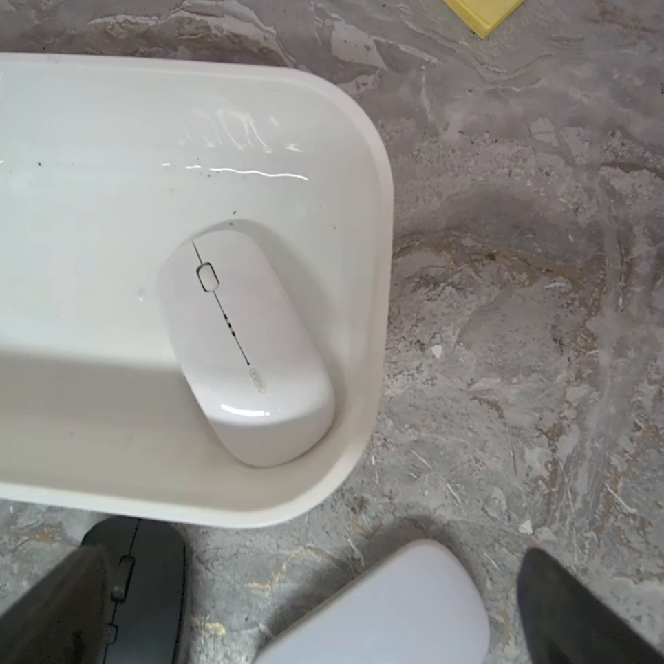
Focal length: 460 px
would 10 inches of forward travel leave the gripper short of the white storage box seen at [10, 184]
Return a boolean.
false
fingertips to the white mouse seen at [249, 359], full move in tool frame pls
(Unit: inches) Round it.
In the tool frame, the offset from the fingertips to the white mouse seen at [249, 359] is 1 inch to the left, 1 inch down and 5 inches forward.
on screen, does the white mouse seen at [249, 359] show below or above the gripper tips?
In the camera image, the white mouse seen at [249, 359] is above the gripper tips.
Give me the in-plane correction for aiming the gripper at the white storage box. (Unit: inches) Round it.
The end effector points straight at the white storage box after shifting 7 inches to the left and 1 inch up.
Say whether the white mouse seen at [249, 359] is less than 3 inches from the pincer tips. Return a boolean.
false
